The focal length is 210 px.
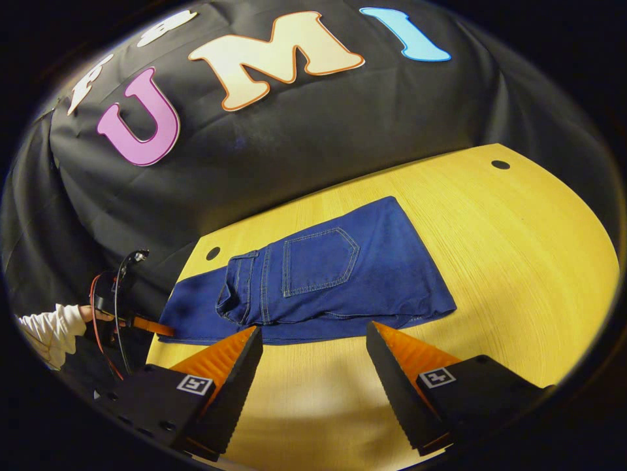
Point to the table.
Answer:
(514, 248)

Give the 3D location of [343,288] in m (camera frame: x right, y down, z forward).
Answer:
(0.042, 0.085, 0.285)

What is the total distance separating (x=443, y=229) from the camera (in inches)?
12.61

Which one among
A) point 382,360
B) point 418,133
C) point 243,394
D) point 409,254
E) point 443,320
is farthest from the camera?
point 418,133

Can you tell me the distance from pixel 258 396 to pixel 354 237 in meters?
0.326

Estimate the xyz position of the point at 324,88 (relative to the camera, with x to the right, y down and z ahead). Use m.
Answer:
(0.025, -0.377, 0.365)

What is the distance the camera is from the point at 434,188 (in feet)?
1.363

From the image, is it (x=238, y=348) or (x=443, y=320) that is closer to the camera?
(x=238, y=348)

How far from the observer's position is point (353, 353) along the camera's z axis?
23.0 cm

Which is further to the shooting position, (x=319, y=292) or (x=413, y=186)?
(x=413, y=186)

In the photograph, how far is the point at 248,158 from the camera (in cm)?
48.1

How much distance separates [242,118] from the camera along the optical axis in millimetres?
402

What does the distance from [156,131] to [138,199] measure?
0.278 metres

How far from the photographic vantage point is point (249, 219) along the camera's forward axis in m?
0.635

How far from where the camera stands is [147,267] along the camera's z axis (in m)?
0.725

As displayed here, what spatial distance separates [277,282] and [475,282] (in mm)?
305

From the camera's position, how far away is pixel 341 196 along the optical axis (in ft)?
1.746

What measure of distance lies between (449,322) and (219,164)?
60.2 cm
